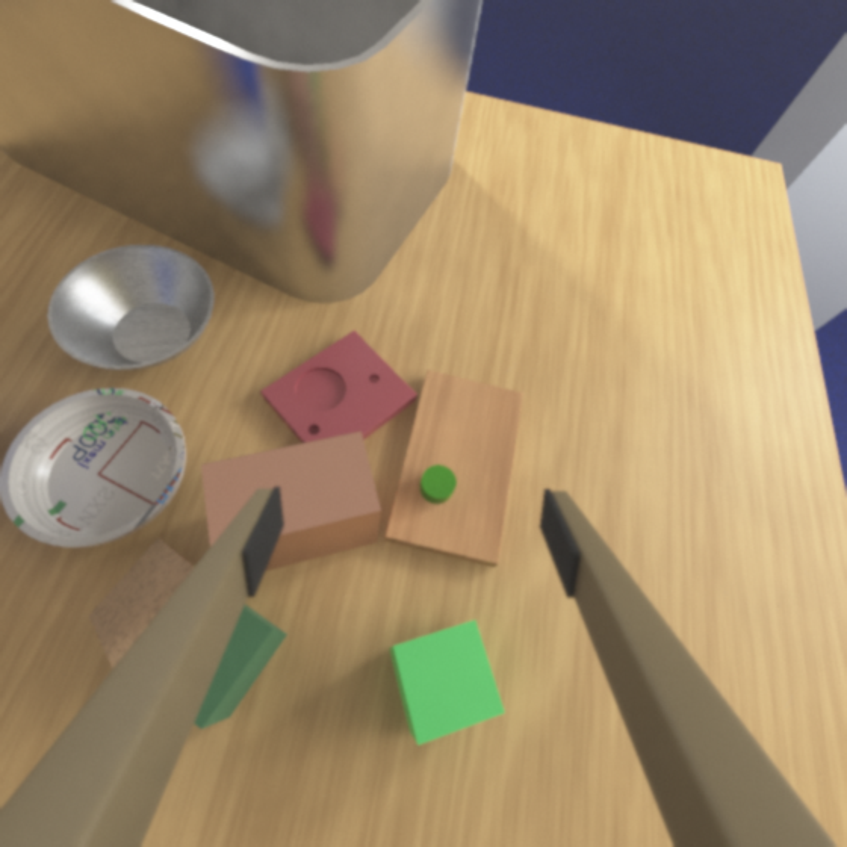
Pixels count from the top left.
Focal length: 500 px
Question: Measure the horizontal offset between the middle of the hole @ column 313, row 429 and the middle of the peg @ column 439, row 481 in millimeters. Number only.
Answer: 97

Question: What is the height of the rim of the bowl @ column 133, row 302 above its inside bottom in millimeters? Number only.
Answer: 35

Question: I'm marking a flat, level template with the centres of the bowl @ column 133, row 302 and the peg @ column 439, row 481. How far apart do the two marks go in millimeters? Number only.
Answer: 249

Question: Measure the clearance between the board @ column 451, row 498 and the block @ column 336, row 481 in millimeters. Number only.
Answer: 5

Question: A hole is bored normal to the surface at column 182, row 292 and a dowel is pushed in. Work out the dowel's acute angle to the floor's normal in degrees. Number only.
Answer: 51

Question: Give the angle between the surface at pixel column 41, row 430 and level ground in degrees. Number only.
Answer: 72

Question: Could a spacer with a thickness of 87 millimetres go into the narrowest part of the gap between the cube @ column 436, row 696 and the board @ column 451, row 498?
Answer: no

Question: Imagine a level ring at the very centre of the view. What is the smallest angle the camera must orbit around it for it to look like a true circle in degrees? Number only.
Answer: 26

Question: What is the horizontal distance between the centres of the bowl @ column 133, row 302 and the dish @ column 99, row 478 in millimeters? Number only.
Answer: 114

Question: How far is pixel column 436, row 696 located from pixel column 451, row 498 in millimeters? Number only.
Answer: 126

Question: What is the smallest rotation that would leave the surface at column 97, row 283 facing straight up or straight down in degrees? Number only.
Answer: 56

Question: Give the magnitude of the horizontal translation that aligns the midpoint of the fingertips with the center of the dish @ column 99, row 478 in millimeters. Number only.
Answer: 202

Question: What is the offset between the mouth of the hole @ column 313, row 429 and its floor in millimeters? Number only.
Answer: 6

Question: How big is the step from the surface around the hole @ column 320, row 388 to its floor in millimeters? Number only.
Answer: 4

